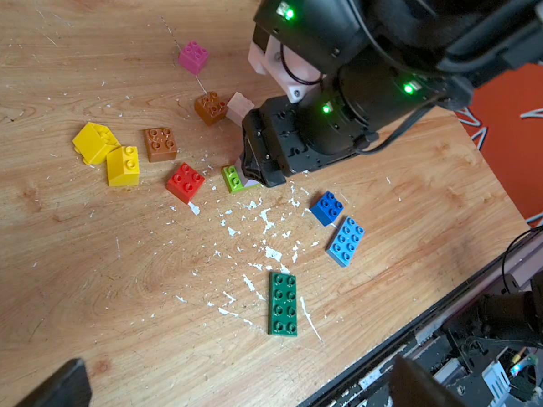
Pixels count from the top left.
Q1. Scanning the photo from top to bottom, which of the blue brick at <327, 208> or the pink brick at <193, 56> would you reach last?
(1) the pink brick
(2) the blue brick
A1. 2

Q2. After rotating the image a quarter turn to the right, would the red brick at <185, 180> sit below or above the blue brick at <327, 208>?
(1) below
(2) above
A2. 2

Q3. Taking the top-left corner as the origin, which would have the minimum y pixel coordinate, the pink brick at <193, 56> or the red brick at <185, 180>?
(1) the red brick
(2) the pink brick
A3. 2

Q4. From the camera's viewpoint, on which side of the blue brick at <327, 208> is the pink brick at <193, 56> not located: right or left?
(1) right
(2) left
A4. 1

